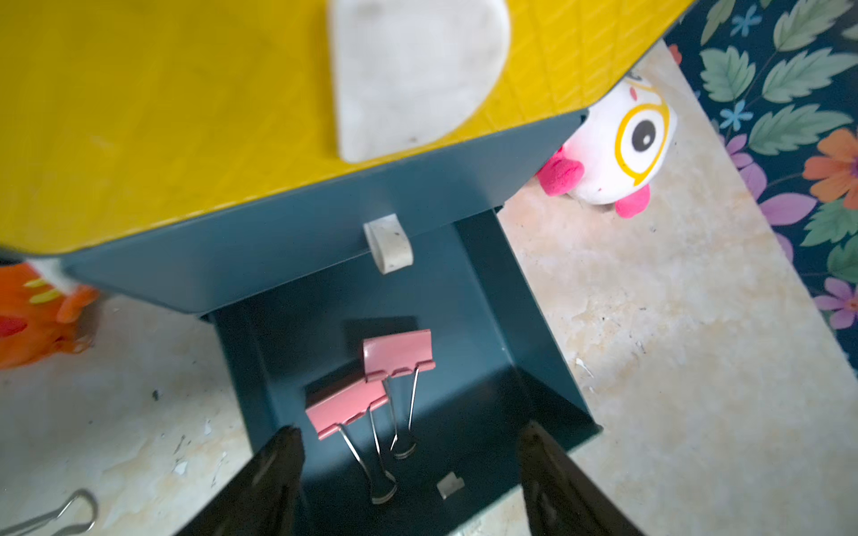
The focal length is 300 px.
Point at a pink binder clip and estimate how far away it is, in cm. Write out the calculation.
Location: (362, 397)
Endpoints: (337, 390), (397, 489)
Size in pixels = sqrt((397 - 337)**2 + (489 - 390)**2) = 116 px
True size ~ 7.9 cm
Depth = focal length * true size / size in pixels = 300 * 7.9 / 116 = 20.4 cm
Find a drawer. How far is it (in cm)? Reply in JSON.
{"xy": [293, 332], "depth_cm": 21.9}
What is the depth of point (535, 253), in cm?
28.1
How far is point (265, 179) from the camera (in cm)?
7.5
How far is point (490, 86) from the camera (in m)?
0.065
